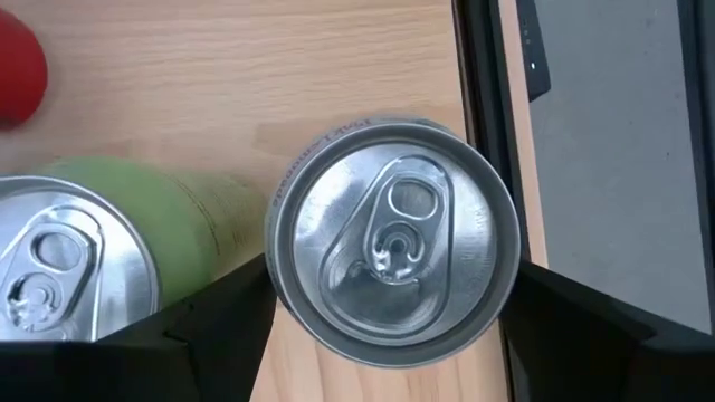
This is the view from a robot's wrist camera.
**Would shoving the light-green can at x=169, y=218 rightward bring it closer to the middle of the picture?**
yes

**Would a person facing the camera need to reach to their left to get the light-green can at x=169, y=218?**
no

